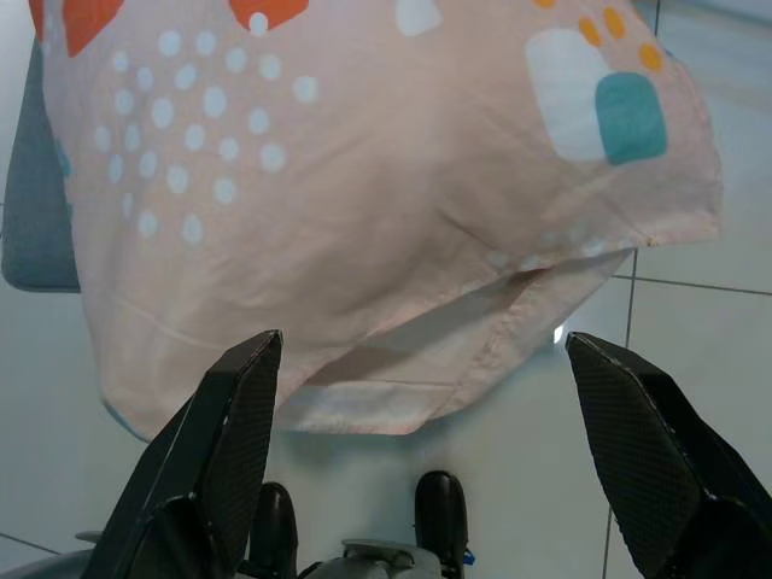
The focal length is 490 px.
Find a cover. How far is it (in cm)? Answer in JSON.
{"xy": [416, 381], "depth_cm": 40.4}
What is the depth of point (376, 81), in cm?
26.2
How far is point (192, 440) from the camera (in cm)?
7.5
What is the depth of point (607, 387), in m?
0.098
